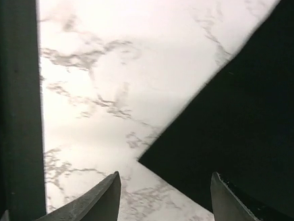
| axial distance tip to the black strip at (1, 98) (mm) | 51 |
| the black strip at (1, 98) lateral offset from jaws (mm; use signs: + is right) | -104 |
